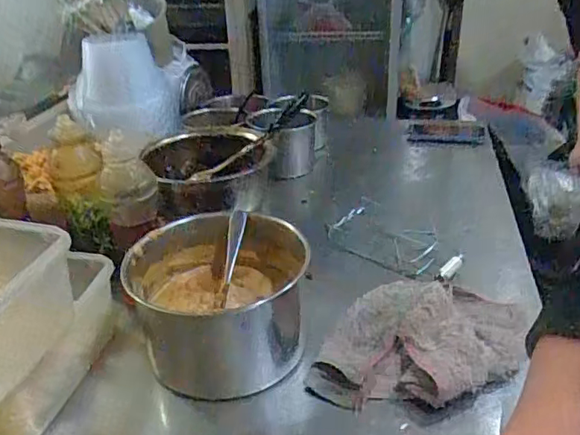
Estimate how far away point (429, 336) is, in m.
0.580
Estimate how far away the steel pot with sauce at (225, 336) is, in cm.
62.6
